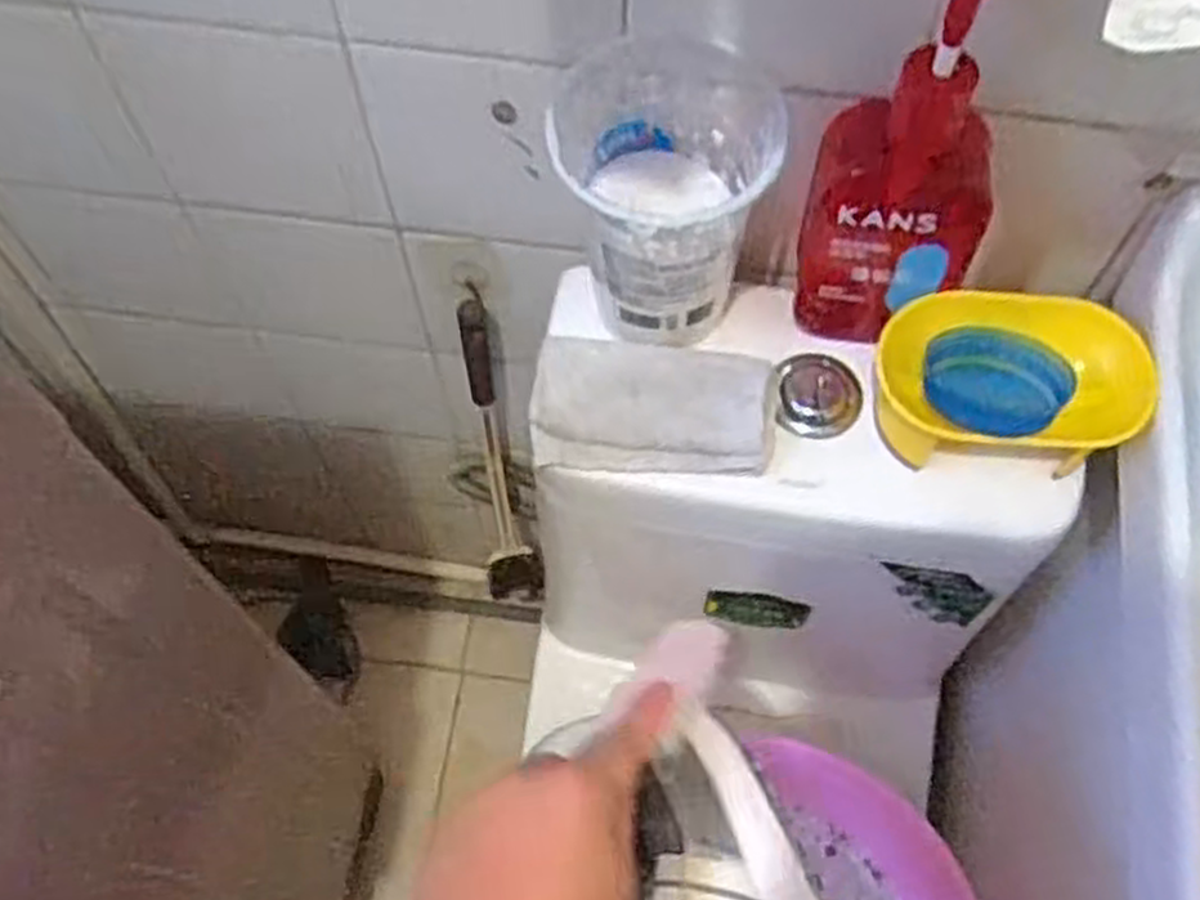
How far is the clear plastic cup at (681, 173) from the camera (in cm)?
57.4
